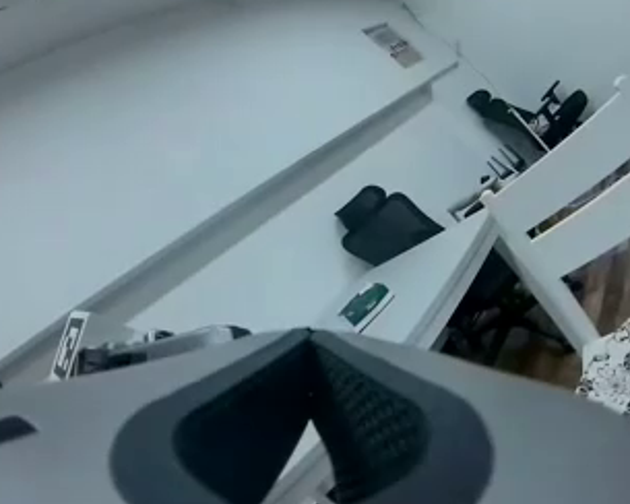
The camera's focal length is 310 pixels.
Looking at this photo, what's the depth of pixel (189,164)? Tell me briefly.
Answer:
Pixel (189,164) sits 1.55 meters from the camera.
Does pixel (533,246) fall at a range of less than 1 meter from the camera?
Answer:
yes
Please compute the straight-line distance between pixel (533,246) and pixel (189,164). Tell me briefly.
Answer:
Taking depth into account, pixel (533,246) and pixel (189,164) are 1.56 meters apart.
Report the depth value at pixel (261,83). Tell me briefly.
Answer:
From where the picture was taken, pixel (261,83) is about 1.80 meters away.
Between pixel (290,207) and pixel (436,96), which is further from where the shot was taken? Tell me briefly.
Answer:
Between pixel (436,96) and pixel (290,207), the more distant from the lens is pixel (436,96).
What's the distance from my viewpoint to pixel (329,75)? Tell me briefly.
Answer:
The estimated depth of pixel (329,75) from the camera is 1.96 meters.
Tell me if pixel (246,277) is nearer to the camera than 0.66 meters.
Answer:
no
What is the Euclidean distance between pixel (246,277) and pixel (261,83)? Tell me briefly.
Answer:
A straight line from pixel (246,277) to pixel (261,83) would be 1.22 meters long.
